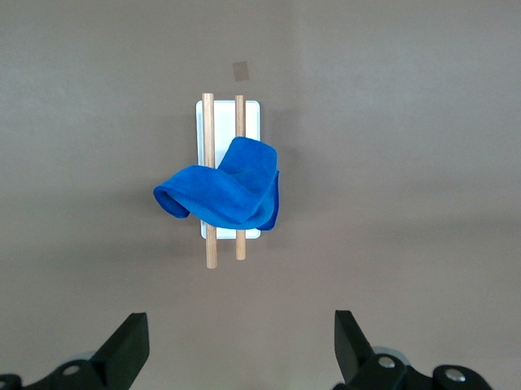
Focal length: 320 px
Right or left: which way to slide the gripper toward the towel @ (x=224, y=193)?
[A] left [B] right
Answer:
A
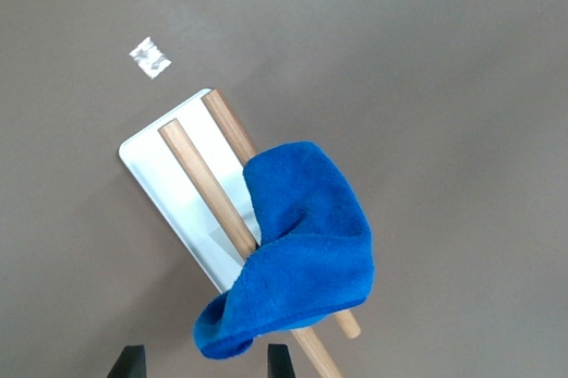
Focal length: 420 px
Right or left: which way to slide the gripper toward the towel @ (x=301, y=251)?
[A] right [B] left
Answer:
A
